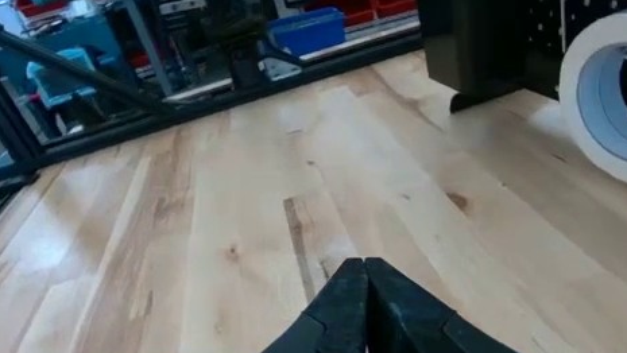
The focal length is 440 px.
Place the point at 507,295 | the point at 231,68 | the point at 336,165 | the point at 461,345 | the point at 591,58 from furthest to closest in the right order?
the point at 231,68 > the point at 336,165 > the point at 591,58 > the point at 507,295 > the point at 461,345

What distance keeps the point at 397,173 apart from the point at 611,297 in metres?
0.205

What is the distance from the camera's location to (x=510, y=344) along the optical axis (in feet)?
0.738

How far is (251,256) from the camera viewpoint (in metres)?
0.351

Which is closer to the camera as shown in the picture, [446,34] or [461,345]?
[461,345]

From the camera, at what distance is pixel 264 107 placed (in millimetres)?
668

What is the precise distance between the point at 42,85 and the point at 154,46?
0.637 meters

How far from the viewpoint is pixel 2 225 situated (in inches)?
21.15

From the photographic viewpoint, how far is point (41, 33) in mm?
2307

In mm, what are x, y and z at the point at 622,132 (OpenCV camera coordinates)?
(224, -32, 311)

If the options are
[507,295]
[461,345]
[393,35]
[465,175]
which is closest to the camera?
[461,345]

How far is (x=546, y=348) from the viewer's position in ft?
0.712

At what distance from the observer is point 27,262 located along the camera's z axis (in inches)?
17.33

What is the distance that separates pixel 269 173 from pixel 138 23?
7.897ft

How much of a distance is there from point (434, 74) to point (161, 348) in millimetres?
342

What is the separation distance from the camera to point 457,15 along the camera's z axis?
364mm

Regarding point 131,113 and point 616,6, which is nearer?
point 616,6

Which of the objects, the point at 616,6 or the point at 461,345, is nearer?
the point at 461,345

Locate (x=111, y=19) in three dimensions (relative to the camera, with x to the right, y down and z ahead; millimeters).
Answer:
(-1104, -855, 2435)

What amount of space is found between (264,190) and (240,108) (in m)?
0.284

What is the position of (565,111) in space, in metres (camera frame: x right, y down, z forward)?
(0.194, -0.050, 0.331)

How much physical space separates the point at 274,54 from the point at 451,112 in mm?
327

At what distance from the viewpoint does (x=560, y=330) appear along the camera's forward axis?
0.735 ft
